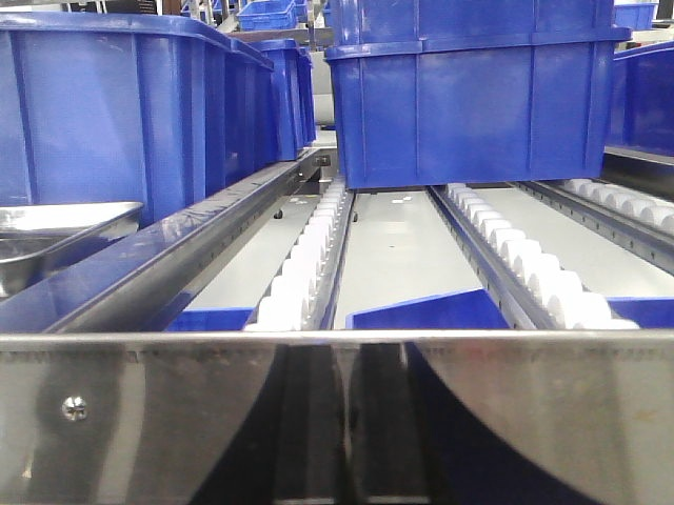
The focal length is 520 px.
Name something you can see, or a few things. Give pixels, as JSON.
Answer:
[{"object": "tray", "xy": [53, 237]}]

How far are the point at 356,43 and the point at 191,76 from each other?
275mm

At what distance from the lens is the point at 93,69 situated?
437 mm

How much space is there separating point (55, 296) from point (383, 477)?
8.12 inches

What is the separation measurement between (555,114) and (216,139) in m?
0.405

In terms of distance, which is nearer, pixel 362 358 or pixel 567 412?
pixel 362 358

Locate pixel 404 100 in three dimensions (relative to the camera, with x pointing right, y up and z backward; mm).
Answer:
(84, 166, -640)

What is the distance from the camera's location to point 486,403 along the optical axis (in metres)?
0.154

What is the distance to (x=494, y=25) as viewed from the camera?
0.609 meters

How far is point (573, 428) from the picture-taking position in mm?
147

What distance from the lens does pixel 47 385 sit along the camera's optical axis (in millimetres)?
150

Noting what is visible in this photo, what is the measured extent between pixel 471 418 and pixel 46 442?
128 millimetres

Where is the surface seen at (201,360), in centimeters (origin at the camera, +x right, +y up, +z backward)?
(-3.9, -3.6, -15.2)

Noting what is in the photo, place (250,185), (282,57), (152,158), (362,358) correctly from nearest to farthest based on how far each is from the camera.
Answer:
1. (362,358)
2. (152,158)
3. (250,185)
4. (282,57)

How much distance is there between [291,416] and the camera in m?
0.088

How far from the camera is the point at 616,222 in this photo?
0.524 metres

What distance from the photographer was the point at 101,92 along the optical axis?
0.438 metres

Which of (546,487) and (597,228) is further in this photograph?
(597,228)
